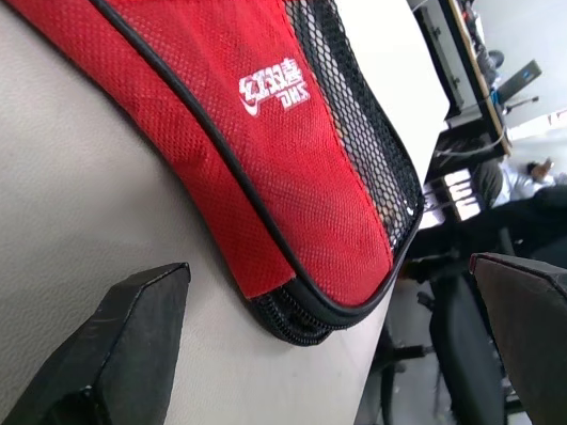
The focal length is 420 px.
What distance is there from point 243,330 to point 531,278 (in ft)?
0.262

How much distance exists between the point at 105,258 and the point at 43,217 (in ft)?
0.051

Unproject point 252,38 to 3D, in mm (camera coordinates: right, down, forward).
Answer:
(-10, -56, 139)

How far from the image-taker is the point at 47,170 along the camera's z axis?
0.298 feet

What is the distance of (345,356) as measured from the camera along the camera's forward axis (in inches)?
7.02

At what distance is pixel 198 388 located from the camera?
107mm

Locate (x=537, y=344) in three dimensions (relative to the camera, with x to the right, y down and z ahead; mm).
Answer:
(47, 24, 75)

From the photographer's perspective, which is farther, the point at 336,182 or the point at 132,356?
the point at 336,182

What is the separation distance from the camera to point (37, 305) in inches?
3.23

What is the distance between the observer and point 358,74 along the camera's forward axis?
19.9 cm

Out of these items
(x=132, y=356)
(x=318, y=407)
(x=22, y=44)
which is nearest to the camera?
(x=132, y=356)

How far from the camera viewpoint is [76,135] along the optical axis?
0.098 metres

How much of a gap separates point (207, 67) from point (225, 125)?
0.055ft

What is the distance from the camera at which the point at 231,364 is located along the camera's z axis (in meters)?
0.119

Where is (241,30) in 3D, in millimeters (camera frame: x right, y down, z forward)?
(-13, -58, 136)

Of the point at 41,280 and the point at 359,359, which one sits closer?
the point at 41,280

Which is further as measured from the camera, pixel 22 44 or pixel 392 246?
pixel 392 246

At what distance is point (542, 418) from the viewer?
73mm

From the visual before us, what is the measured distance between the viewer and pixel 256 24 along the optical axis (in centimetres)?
14.4

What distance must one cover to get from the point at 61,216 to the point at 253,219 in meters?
0.047

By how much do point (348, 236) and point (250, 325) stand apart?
0.164 ft

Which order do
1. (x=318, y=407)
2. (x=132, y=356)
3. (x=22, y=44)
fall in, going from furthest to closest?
(x=318, y=407), (x=22, y=44), (x=132, y=356)

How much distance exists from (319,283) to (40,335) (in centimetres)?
8.0
